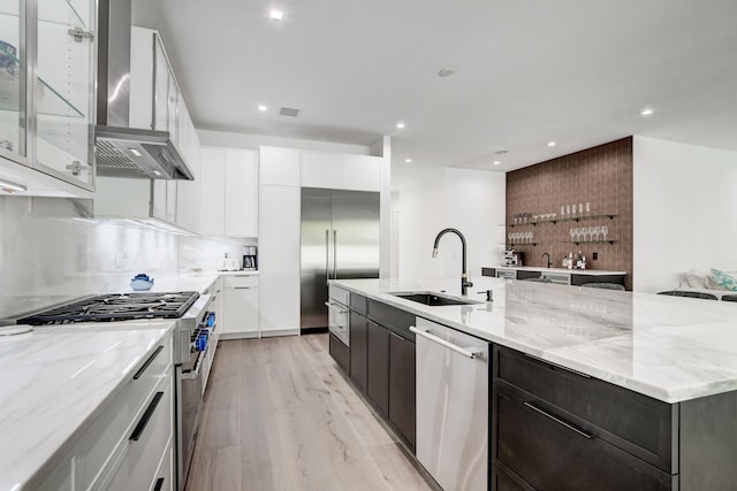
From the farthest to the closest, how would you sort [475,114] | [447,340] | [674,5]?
[475,114], [674,5], [447,340]

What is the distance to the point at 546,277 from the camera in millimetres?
5984

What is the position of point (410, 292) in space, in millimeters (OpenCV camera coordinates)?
(301, 339, 2570)

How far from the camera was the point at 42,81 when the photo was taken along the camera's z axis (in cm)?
106

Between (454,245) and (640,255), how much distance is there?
3.18 metres

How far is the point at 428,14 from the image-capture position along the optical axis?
2629mm

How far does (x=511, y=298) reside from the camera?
2234mm

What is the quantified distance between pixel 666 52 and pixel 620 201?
2888 mm

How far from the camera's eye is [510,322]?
1.50 metres

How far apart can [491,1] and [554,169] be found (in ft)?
16.3

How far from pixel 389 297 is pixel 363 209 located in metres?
3.23

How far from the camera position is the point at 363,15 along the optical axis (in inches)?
104

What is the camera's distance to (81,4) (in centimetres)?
135

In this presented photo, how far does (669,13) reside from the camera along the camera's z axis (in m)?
2.60

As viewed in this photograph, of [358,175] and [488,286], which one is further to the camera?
[358,175]

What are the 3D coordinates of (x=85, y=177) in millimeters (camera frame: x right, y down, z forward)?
(-1077, -259, 1365)

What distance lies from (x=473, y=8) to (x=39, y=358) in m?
3.04

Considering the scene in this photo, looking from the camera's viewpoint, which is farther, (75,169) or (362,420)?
(362,420)

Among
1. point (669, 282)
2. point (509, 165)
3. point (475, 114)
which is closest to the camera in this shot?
point (475, 114)

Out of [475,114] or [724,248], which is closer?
[475,114]

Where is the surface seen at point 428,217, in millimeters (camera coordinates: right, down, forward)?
(1343, -614, 7965)

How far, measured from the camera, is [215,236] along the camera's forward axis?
505 cm

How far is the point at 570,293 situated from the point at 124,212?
9.86 ft
